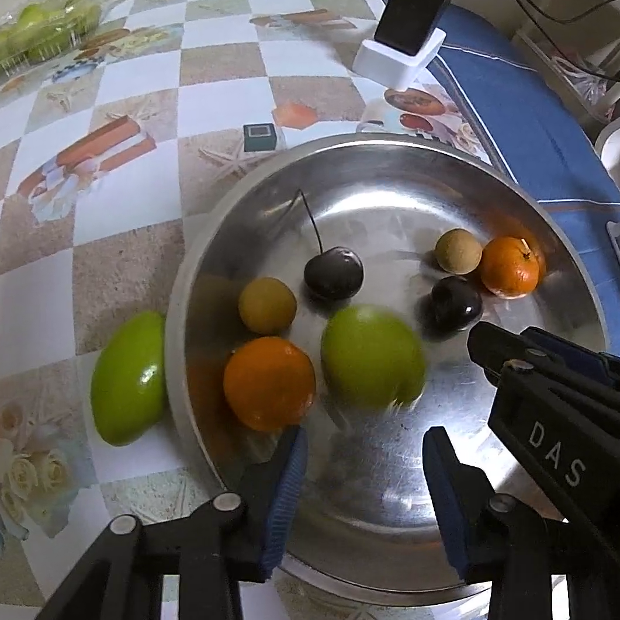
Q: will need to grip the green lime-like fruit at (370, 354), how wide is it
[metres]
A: 0.043 m.
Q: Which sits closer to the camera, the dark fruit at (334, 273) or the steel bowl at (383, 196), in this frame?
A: The dark fruit.
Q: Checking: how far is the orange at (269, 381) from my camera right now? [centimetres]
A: 13.0 cm.
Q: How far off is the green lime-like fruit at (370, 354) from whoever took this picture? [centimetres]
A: 14.3 cm.
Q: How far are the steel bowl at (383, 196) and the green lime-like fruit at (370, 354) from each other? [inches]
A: 4.0 in.
